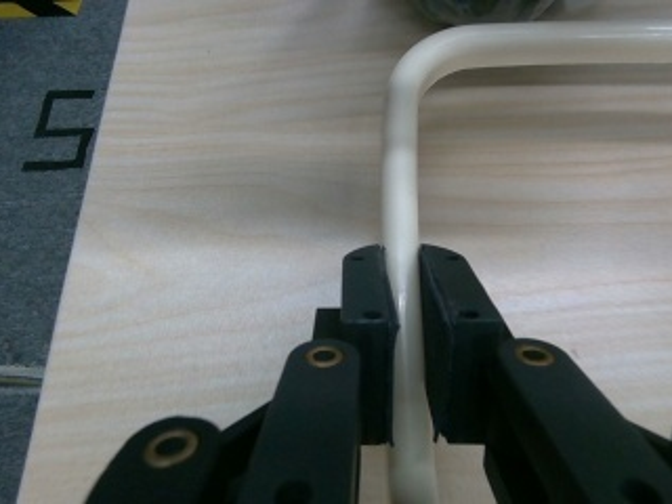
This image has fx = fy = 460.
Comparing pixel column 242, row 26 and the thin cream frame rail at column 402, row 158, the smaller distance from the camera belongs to the thin cream frame rail at column 402, row 158.
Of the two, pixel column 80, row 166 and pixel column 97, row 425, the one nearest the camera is pixel column 97, row 425.
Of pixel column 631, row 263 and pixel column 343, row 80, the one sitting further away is pixel column 343, row 80.
